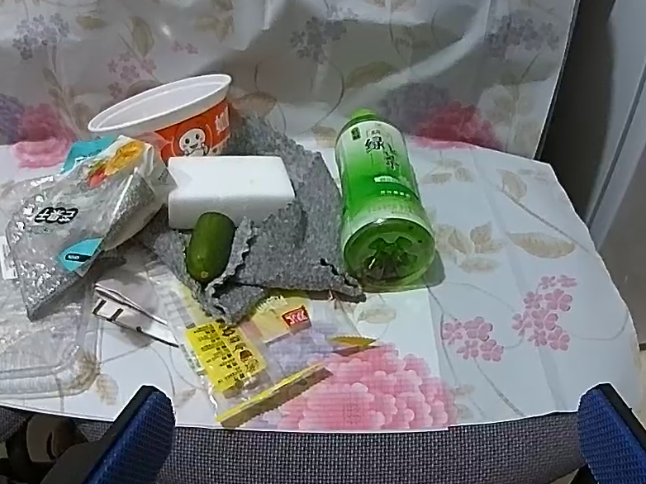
### Does a push to the left in the image carry the white sponge block at (236,185) away from or toward the green tea bottle at (388,244)?
away from

### Suppose this picture is shown in an ordinary, unmirrored preview. Does the green tea bottle at (388,244) appear on the left or right side of the white sponge block at (236,185)?
right

